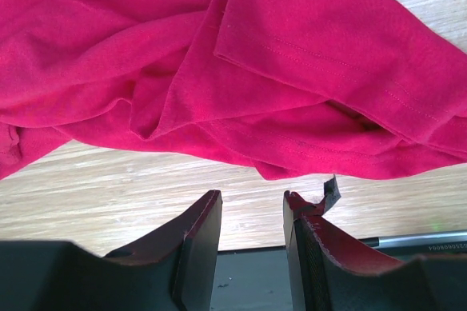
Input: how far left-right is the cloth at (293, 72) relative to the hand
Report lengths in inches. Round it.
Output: 1 in to the right or so.
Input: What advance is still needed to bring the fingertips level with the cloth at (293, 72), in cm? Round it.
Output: 7 cm ahead.
